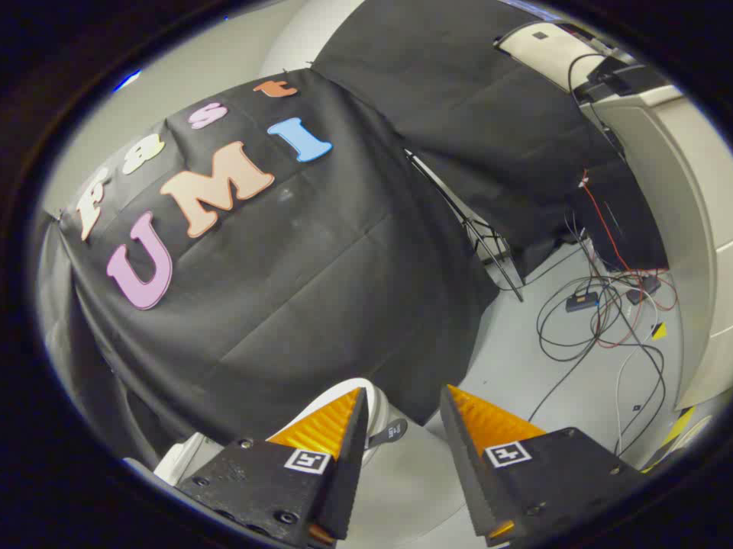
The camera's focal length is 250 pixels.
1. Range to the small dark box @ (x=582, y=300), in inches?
20.6 inches.
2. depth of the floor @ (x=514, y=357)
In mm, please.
611 millimetres.
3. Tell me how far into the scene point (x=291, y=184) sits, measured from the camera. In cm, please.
73.4 centimetres.
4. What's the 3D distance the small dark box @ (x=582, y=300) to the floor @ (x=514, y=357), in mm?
301 millimetres.
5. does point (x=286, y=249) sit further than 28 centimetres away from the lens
Yes.
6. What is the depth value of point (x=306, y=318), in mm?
666 millimetres.
